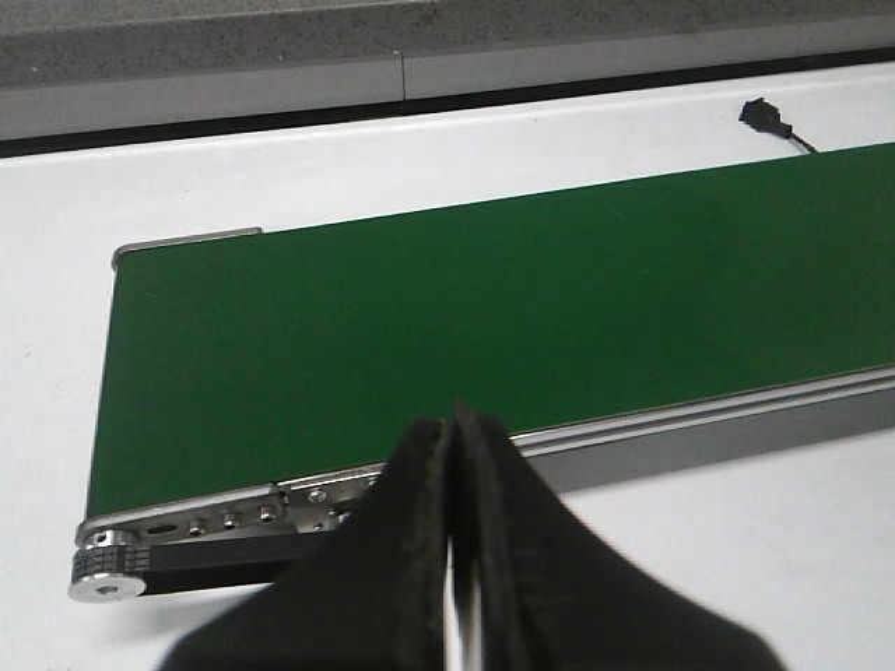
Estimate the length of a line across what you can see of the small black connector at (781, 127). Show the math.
Real span ≈ 6.1 cm
Edges: (744, 105), (813, 146)
Span in pixels = √((813 - 744)² + (146 - 105)²) = 80 px
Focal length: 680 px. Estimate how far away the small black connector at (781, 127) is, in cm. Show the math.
Depth = focal length × real span / span in pixels = 680 × 6.1 / 80 = 51.9 cm
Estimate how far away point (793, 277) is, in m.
0.359
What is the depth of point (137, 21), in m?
0.460
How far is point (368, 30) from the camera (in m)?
0.491
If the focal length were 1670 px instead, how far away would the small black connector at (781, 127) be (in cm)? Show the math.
Depth = focal length × real span / span in pixels = 1670 × 6.1 / 80 = 127.3 cm
